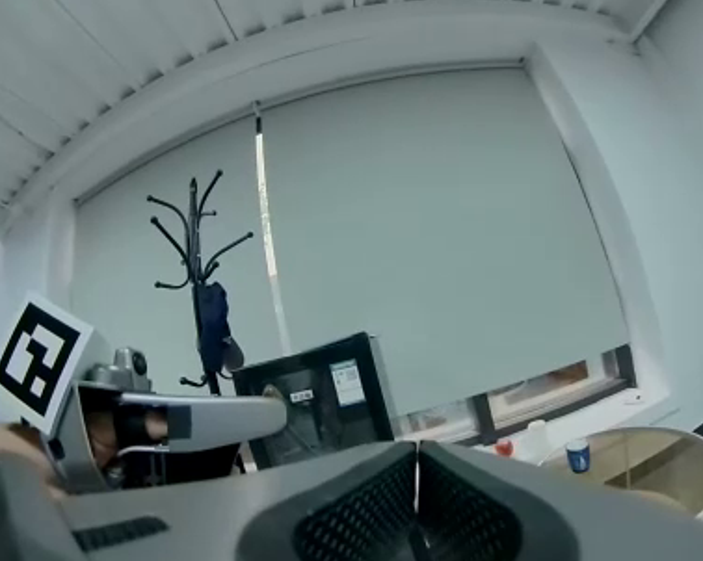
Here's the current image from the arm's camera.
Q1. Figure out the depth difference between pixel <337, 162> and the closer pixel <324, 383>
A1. Roughly 0.77 metres

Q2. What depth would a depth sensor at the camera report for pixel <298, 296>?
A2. Roughly 1.36 metres

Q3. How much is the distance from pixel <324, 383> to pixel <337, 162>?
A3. Roughly 1.17 metres

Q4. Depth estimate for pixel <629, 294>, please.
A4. Roughly 0.98 metres

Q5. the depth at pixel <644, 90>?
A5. Roughly 1.05 metres

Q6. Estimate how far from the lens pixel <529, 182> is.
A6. Roughly 1.26 metres

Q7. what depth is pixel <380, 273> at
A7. Roughly 1.31 metres

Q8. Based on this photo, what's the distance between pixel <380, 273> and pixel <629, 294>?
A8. Roughly 1.30 metres

